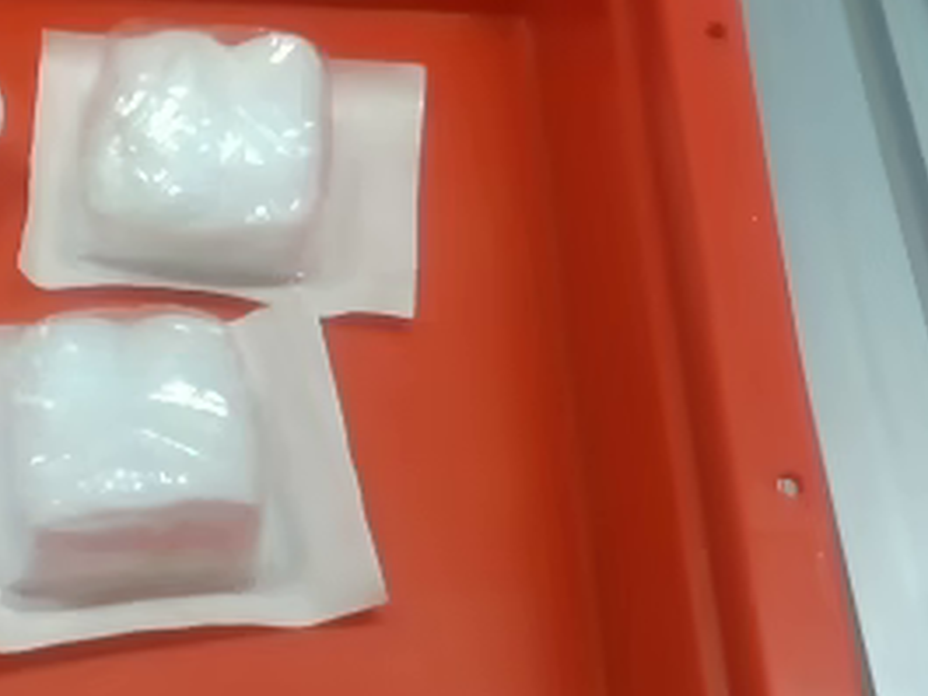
### What gripper opening do I need for the puffy white square bandages located at (120,452)? Report lengths in cm. Reply in plain English.
Maybe 4.6 cm.

